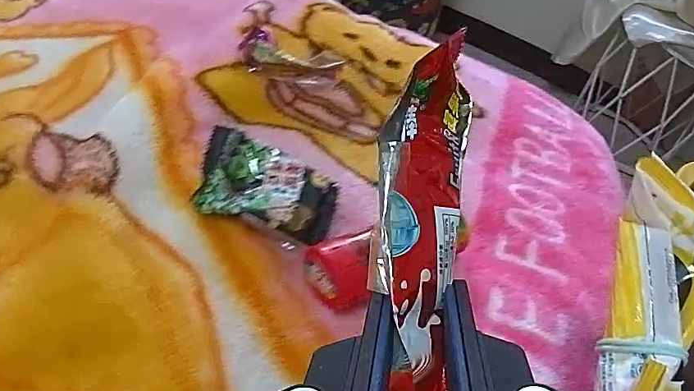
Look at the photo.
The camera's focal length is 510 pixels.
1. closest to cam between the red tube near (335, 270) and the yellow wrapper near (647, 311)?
The yellow wrapper is the nearer one.
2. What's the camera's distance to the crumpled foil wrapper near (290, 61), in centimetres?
Approximately 34.1 centimetres.
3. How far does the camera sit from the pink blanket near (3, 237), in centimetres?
19.1 centimetres, roughly.
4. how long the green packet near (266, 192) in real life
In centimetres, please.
7.5 centimetres or so.
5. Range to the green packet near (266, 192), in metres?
Approximately 0.256 metres.
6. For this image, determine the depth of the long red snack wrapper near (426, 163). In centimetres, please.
Its depth is about 12.8 centimetres.
